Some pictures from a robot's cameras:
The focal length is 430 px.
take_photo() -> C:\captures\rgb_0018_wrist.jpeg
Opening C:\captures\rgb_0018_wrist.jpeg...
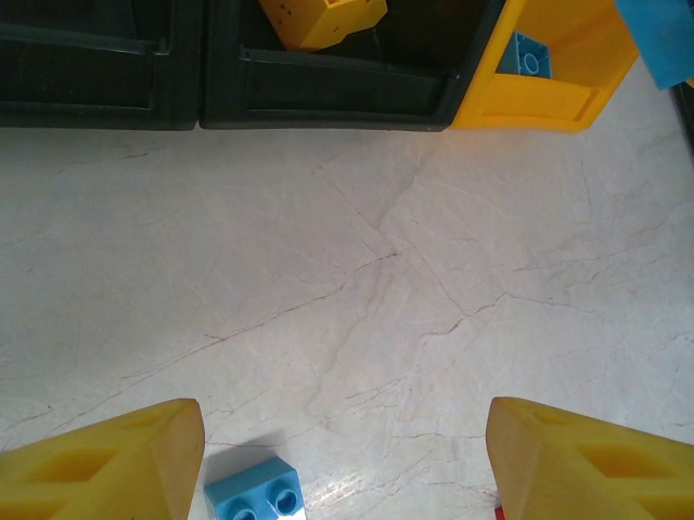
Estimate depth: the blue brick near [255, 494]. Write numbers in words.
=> Fifteen centimetres.
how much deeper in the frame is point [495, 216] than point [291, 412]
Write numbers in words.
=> Eight centimetres.
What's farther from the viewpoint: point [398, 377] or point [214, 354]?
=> Point [398, 377].
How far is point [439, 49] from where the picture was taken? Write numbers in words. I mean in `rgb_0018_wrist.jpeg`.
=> Nineteen centimetres.
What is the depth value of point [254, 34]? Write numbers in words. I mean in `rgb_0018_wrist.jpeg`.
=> Nineteen centimetres.
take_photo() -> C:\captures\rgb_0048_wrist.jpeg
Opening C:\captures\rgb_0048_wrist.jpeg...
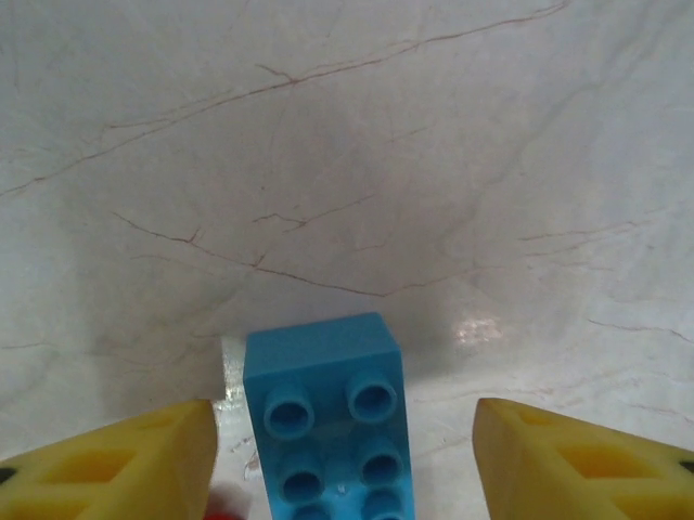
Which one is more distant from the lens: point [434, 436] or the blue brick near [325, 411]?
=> Point [434, 436].
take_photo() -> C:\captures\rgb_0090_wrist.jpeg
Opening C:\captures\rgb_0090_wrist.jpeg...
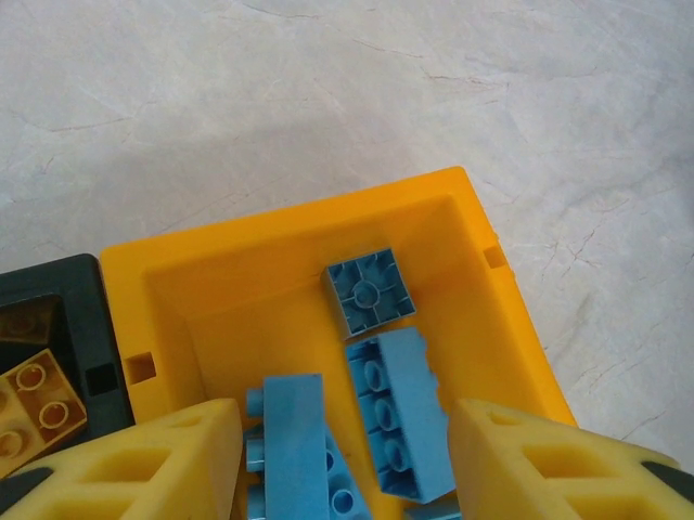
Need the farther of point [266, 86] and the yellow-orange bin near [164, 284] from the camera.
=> Point [266, 86].
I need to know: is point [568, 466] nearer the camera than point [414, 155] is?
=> Yes.
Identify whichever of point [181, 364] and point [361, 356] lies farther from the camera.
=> Point [361, 356].
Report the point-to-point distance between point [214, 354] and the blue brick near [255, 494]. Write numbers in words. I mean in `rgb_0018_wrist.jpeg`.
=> Five centimetres.
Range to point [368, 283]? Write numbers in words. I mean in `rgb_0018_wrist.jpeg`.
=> Twenty-one centimetres.
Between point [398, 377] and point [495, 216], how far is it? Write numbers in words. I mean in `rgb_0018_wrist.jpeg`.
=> Twelve centimetres.
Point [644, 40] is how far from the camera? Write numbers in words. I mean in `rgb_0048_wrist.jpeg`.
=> Nine centimetres.
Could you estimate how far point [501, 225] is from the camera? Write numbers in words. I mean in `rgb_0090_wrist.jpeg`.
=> Twenty-four centimetres.
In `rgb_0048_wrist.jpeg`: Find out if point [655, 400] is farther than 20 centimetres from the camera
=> No.
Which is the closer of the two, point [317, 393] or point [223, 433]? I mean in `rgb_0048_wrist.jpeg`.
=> Point [317, 393].
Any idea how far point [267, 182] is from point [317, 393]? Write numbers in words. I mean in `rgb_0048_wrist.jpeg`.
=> Four centimetres.
